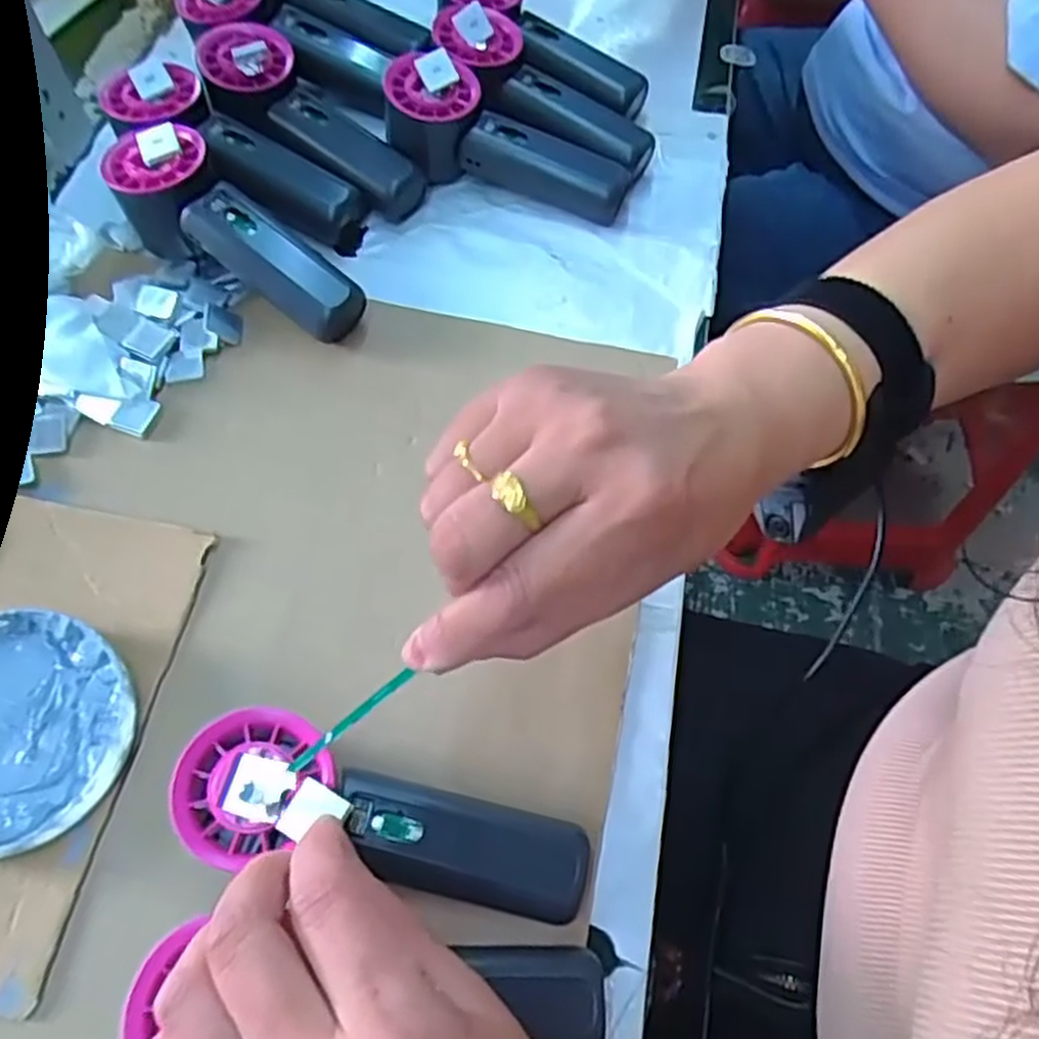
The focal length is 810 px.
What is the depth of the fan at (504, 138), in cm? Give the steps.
Endpoints: (383, 76), (612, 223)
True span ≈ 16.7 cm
Apparent span = √((612 − 383)² + (223 − 76)²) = 272 px
Distance from the camera = focal length × true span / apparent span = 810 × 16.7 / 272 = 49.7 cm
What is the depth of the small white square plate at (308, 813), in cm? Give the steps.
Endpoints: (329, 788), (293, 842)
True span ≈ 2.3 cm
Apparent span = √((329 − 293)² + (842 − 788)²) = 65 px
Distance from the camera = focal length × true span / apparent span = 810 × 2.3 / 65 = 28.7 cm
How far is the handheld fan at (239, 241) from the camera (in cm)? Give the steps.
Endpoints: (123, 135), (336, 342)
True span ≈ 16.4 cm
Apparent span = √((336 − 123)² + (342 − 135)²) = 297 px
Distance from the camera = focal length × true span / apparent span = 810 × 16.4 / 297 = 44.7 cm
